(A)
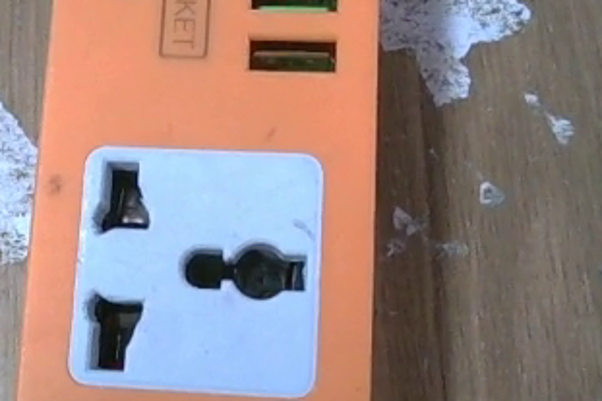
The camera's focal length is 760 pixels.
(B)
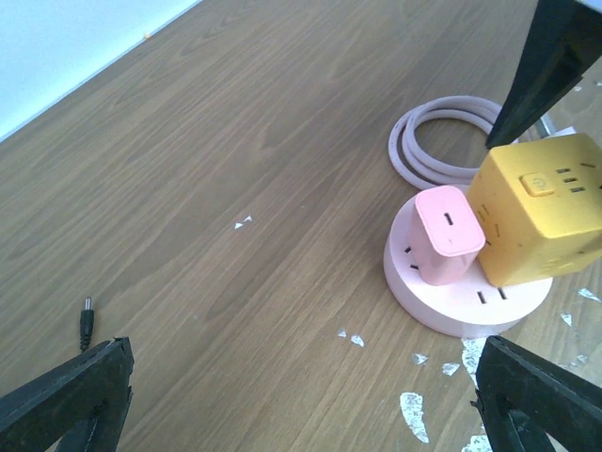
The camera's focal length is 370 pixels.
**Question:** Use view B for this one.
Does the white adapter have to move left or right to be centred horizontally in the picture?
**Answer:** left

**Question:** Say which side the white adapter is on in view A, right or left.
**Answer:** left

